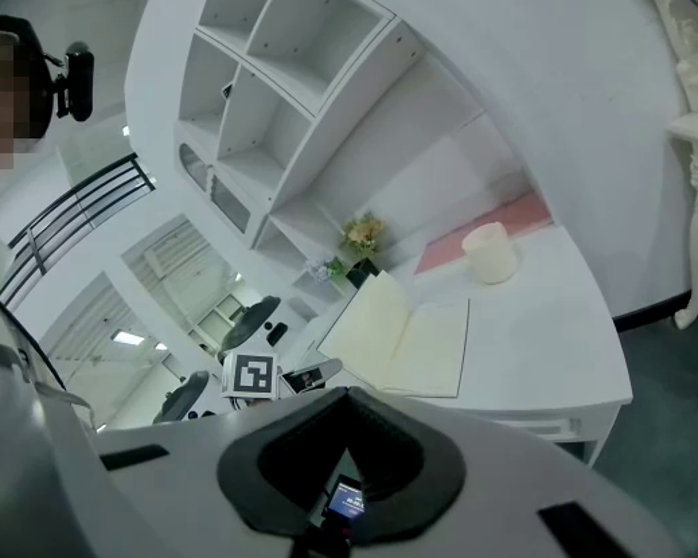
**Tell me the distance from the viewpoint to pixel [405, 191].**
Approx. 68.2 cm.

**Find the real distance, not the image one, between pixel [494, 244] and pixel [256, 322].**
Approx. 125.0 cm.

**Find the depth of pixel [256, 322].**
Approx. 118.5 cm.

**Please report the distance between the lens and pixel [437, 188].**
Approx. 61.8 cm.

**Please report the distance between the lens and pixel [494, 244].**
Approx. 31.8 cm.

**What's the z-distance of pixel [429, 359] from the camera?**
Approx. 33.8 cm.

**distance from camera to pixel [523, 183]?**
Approx. 46.1 cm.

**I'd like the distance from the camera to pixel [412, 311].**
Approx. 49.8 cm.

